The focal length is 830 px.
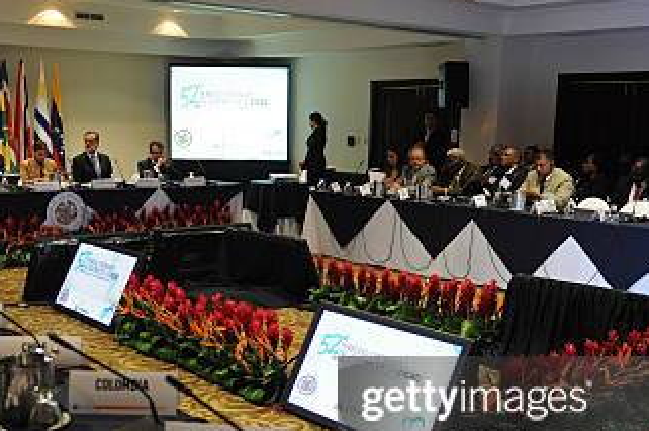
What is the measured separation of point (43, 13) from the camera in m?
11.1

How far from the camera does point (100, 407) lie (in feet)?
6.89

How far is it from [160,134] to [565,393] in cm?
1153

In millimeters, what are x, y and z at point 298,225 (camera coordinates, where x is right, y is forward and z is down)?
(-298, 9252, 116)

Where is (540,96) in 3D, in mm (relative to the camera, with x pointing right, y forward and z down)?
(2608, 10690, -1435)

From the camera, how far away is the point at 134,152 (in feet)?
44.9

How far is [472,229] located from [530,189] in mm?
1211

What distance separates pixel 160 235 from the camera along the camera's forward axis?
565 centimetres

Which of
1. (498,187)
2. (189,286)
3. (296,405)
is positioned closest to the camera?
(296,405)

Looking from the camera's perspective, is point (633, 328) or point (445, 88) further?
point (445, 88)

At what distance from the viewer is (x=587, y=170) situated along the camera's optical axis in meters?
9.12

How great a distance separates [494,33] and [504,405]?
7771 mm

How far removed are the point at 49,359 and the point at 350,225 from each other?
20.5 ft

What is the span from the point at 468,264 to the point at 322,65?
22.6ft

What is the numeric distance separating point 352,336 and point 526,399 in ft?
3.12

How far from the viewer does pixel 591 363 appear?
3.30 metres

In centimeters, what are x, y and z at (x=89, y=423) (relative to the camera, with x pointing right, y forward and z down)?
(-60, 204, 53)

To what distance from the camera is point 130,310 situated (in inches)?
156

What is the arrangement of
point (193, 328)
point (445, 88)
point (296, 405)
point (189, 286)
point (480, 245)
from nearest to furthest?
point (296, 405), point (193, 328), point (189, 286), point (480, 245), point (445, 88)

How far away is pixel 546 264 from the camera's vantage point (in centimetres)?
677

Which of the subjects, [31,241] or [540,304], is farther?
[31,241]

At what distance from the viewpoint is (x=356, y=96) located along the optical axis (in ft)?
42.7

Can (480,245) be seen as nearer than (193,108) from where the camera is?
Yes
